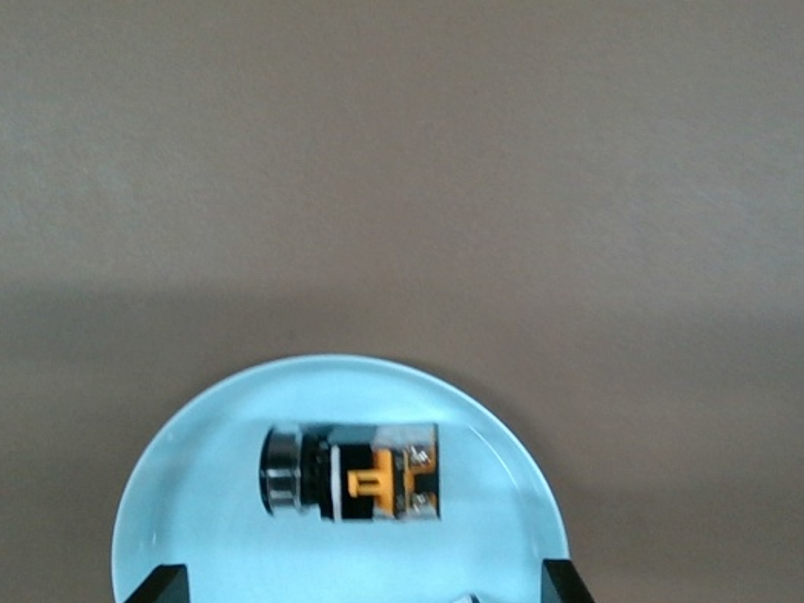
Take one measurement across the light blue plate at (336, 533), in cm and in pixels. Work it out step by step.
Physical size ≈ 18.1 cm
Edges: (115, 533), (563, 533)
Size in the image = 563 − 115 = 448 px
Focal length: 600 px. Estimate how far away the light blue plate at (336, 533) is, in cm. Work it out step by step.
Depth = focal length × physical size ÷ size in the image = 600 × 18.1 ÷ 448 = 24.2 cm
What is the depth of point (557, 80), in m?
0.225
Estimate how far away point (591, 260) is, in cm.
23.4
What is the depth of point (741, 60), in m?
0.221
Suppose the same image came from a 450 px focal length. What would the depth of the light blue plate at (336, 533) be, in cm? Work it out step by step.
Depth = focal length × physical size ÷ size in the image = 450 × 18.1 ÷ 448 = 18.2 cm
